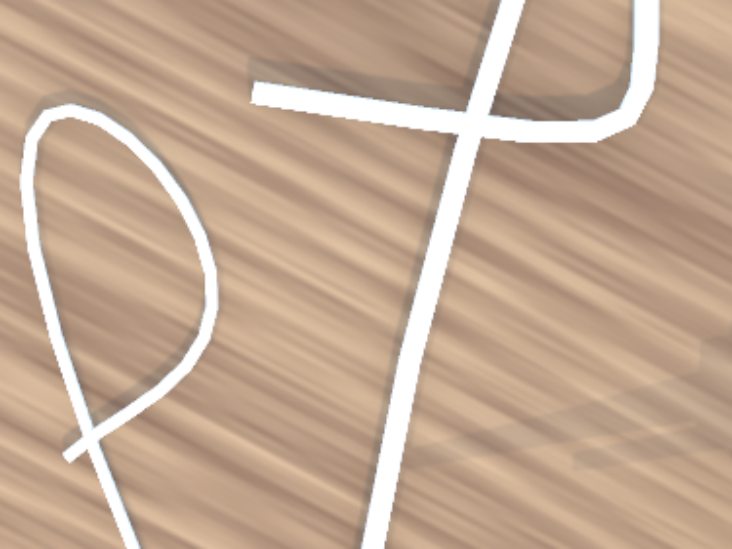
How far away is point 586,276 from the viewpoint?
0.843 feet

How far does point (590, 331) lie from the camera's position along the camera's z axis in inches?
10.10

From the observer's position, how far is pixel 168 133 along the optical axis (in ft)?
0.769

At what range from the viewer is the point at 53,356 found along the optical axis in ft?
0.741

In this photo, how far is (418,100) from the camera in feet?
0.816

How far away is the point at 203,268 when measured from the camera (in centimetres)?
23.3

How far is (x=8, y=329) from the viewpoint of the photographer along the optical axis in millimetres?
223

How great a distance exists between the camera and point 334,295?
0.795ft
